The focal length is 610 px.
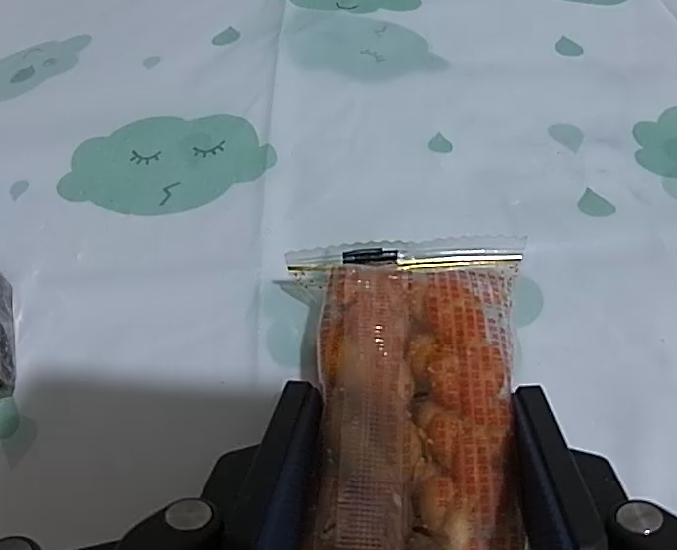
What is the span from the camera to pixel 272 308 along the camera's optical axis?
0.149 meters

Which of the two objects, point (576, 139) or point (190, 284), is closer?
point (190, 284)

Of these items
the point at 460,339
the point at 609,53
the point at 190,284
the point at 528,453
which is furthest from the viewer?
the point at 609,53

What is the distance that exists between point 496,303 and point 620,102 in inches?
4.56

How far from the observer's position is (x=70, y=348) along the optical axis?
0.145 m

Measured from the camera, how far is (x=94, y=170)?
18.4 centimetres

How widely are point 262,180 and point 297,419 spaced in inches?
3.59

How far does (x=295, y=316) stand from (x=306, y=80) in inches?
3.76

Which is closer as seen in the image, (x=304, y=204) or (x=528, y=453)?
(x=528, y=453)

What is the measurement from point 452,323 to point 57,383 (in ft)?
0.318

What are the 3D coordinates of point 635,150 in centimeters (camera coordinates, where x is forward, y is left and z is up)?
(17.4, -9.3, 3.9)

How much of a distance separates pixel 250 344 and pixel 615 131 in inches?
5.21

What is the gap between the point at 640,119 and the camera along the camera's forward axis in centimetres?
18.3

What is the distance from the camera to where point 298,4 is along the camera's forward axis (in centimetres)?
23.8

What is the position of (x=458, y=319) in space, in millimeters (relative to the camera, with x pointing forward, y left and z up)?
(115, -23, -9)

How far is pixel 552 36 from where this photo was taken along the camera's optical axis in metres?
0.215

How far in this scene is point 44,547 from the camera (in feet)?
0.375

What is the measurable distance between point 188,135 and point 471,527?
14.8 centimetres

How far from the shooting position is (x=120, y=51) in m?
0.227

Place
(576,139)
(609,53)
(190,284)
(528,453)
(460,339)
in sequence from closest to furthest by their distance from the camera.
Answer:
(528,453)
(460,339)
(190,284)
(576,139)
(609,53)

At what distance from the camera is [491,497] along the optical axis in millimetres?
95

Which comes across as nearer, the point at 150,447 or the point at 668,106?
the point at 150,447

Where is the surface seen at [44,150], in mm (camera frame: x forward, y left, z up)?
(193, 104, 42)
